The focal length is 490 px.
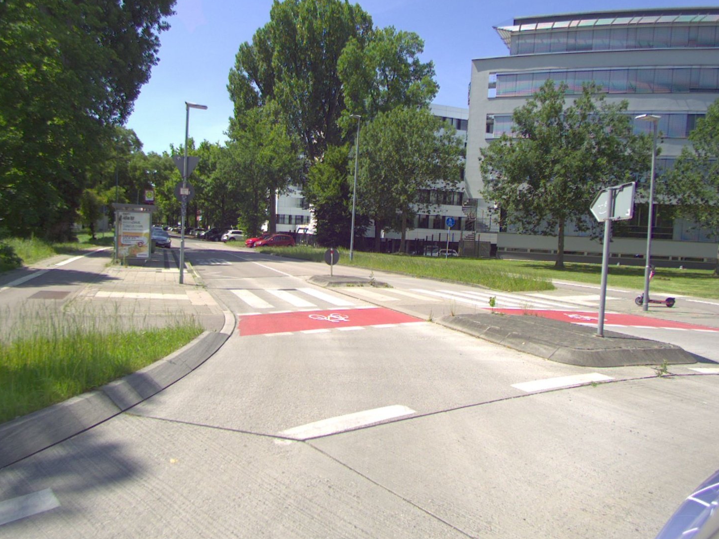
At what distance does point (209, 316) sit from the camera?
905 cm

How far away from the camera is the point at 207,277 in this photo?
17.0 meters

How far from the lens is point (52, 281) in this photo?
12157 mm

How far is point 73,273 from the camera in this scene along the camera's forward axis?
1420 cm

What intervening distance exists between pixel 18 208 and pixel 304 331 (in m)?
24.2

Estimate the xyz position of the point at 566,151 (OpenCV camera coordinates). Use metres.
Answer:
(11.43, -6.37, 28.61)

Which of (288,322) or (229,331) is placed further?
(288,322)

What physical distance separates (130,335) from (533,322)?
21.3ft

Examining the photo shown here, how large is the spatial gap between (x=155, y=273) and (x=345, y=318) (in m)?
8.91

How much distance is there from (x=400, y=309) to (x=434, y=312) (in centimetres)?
88

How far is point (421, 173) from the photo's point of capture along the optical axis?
39.7 meters

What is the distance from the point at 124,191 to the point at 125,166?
5792 mm

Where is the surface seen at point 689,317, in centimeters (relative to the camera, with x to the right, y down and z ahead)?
(812, 112, 1319)

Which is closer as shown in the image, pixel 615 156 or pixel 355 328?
pixel 355 328

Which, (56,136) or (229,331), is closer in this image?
(229,331)

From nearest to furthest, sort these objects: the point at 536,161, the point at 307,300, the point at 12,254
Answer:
1. the point at 307,300
2. the point at 12,254
3. the point at 536,161

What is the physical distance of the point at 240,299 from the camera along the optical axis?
11782mm

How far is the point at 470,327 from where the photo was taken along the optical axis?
8765 mm

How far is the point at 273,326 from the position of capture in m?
8.43

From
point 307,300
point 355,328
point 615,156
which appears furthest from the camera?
point 615,156

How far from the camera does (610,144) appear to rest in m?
32.8

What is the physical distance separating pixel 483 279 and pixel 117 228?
14.4 metres

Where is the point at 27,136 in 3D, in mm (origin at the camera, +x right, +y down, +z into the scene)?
(-17886, -6889, 24654)
